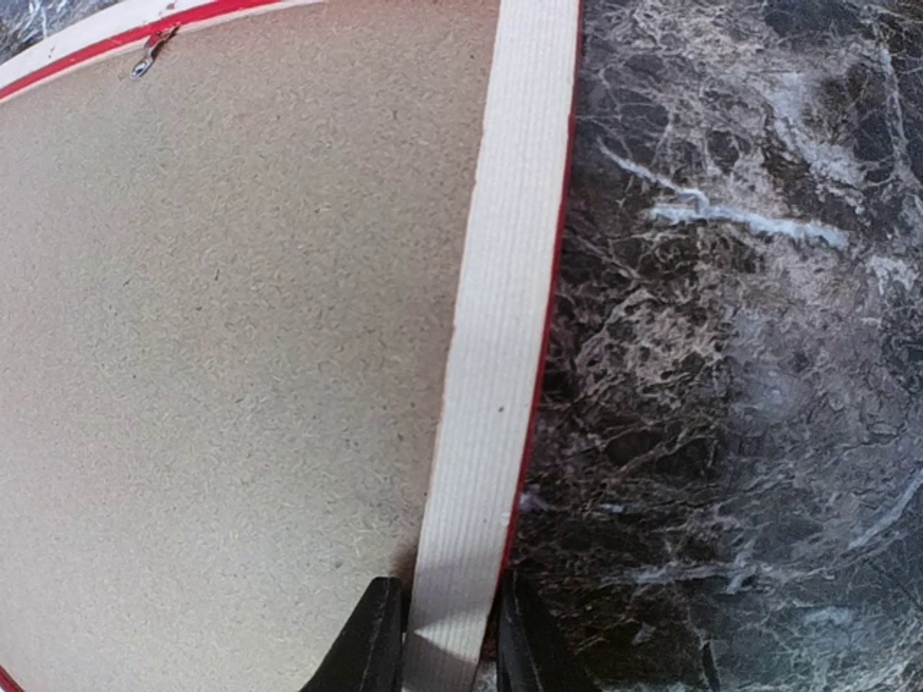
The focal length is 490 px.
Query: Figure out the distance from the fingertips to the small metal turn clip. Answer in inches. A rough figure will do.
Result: 7
